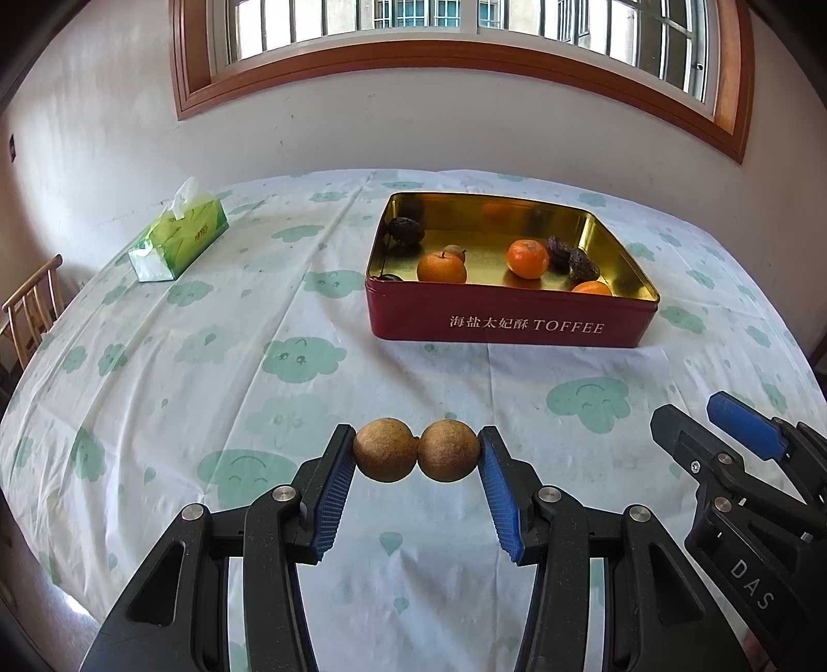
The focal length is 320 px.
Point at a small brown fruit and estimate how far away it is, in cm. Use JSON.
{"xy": [449, 444], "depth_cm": 10.3}
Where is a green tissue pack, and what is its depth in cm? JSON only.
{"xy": [194, 220], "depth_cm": 32.4}
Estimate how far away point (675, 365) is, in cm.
21.7
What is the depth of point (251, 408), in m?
0.20
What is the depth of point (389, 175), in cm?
51.0
